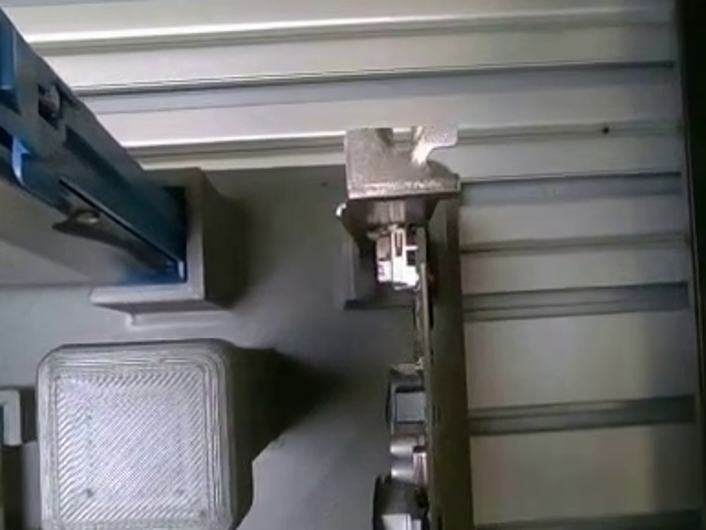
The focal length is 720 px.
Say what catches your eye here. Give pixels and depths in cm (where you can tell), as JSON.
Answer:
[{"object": "grey parts tray", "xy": [304, 430], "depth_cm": 23.7}, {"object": "gpu", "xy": [450, 483]}]

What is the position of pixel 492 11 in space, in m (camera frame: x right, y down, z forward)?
(0.050, -0.090, 0.264)

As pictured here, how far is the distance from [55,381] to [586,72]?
0.220 meters

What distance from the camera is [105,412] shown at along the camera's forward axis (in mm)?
99

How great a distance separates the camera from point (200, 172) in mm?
209

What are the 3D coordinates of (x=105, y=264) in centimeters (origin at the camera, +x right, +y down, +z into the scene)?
(-6.7, 0.0, 19.6)

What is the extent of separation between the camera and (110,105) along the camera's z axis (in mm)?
260

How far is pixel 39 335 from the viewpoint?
240mm

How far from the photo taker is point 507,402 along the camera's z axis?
0.245 m

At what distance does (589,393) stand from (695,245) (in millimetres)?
60

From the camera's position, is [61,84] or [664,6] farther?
[664,6]

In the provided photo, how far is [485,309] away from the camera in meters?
0.250

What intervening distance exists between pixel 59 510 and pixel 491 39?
0.220 metres

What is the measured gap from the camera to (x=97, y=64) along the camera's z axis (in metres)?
0.262

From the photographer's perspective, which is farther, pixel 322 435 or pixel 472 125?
pixel 472 125

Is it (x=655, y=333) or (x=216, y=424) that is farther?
(x=655, y=333)

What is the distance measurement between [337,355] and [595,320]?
0.090 meters

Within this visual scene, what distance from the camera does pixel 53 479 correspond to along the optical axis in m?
0.098
